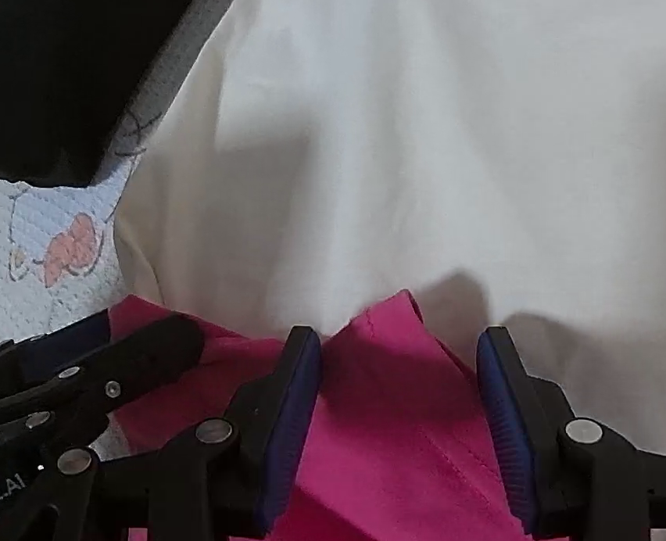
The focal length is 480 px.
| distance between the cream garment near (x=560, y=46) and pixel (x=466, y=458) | 5.7 in |
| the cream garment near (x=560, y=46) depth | 5.8 in |
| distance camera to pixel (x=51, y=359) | 6.0 in |
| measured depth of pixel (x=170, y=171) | 8.0 in |
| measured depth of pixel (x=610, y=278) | 4.9 in |
